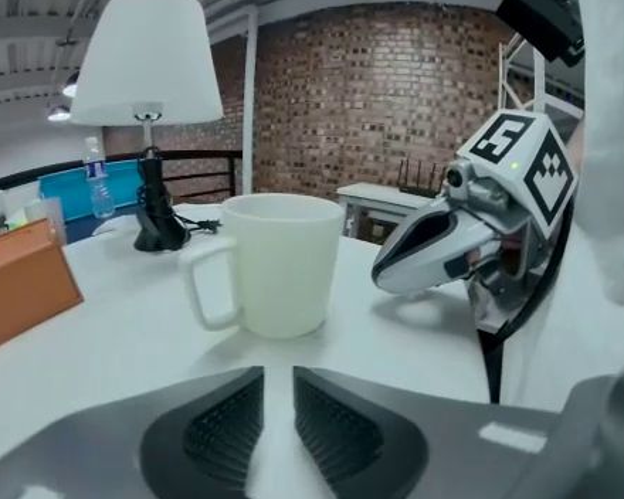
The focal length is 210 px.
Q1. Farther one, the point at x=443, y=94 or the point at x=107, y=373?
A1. Of the two, the point at x=443, y=94 and the point at x=107, y=373, the farther is the point at x=443, y=94.

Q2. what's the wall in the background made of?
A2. it's a brick wall in reddish brown tones.

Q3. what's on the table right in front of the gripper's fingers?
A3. a pale mug

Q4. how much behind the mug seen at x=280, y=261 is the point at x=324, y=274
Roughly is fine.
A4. Relative to the camera, the point at x=324, y=274 is deeper than the mug seen at x=280, y=261 by 0.02 meters.

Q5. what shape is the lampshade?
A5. a cone with the top cut off, wider at the bottom

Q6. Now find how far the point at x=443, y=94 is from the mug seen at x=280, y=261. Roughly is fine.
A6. The distance of the mug seen at x=280, y=261 from the point at x=443, y=94 is about 1.99 meters.

